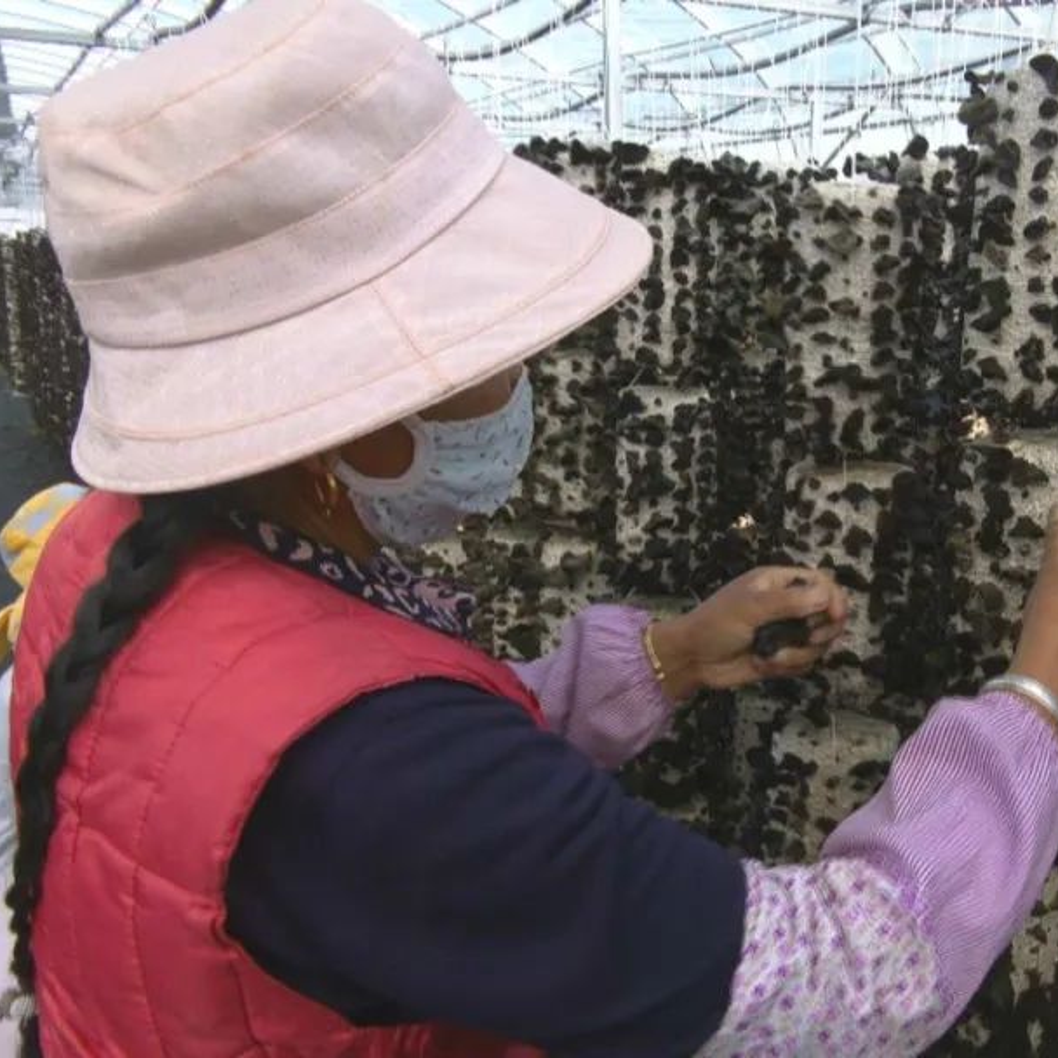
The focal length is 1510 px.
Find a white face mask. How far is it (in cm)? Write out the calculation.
Pixel: (446, 474)
Edges: (362, 522), (531, 423)
Span in pixels = √((531 − 362)² + (522 − 423)²) = 196 px
Actual span ≈ 12.6 cm
Depth = focal length × actual span ÷ span in pixels = 1510 × 12.6 ÷ 196 = 97.1 cm
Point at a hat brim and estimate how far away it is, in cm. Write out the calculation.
Pixel: (362, 343)
Edges: (75, 467), (639, 225)
Span in pixels = √((639 − 75)² + (467 − 225)²) = 614 px
Actual span ≈ 34.6 cm
Depth = focal length × actual span ÷ span in pixels = 1510 × 34.6 ÷ 614 = 85.1 cm
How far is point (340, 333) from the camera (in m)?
0.85
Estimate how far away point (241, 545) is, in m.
0.88
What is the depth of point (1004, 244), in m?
1.31
